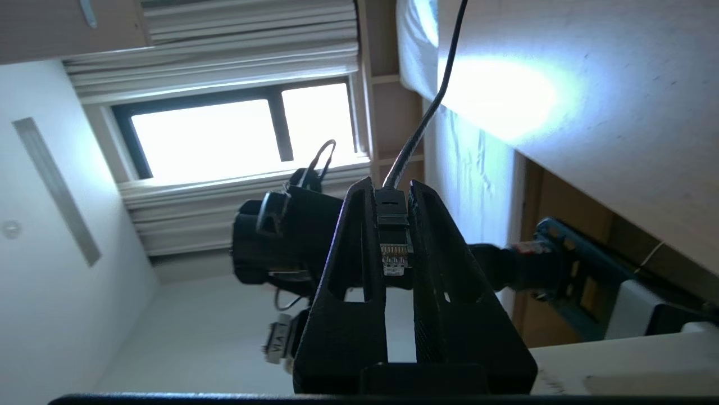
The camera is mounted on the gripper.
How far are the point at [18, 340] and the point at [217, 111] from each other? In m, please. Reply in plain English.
The distance is about 1.63 meters.
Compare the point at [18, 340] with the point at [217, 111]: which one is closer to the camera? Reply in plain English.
Closer: the point at [18, 340]
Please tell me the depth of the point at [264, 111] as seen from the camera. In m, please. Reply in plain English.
Depth: 2.56 meters.
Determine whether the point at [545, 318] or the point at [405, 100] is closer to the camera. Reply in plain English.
The point at [545, 318], I think.
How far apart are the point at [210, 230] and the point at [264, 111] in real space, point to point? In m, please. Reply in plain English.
Estimated: 0.95 meters.
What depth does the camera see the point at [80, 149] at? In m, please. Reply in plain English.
It's about 2.18 meters away.
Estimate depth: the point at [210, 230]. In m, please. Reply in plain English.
Close to 2.69 meters.
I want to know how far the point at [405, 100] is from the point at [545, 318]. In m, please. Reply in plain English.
About 1.57 meters.
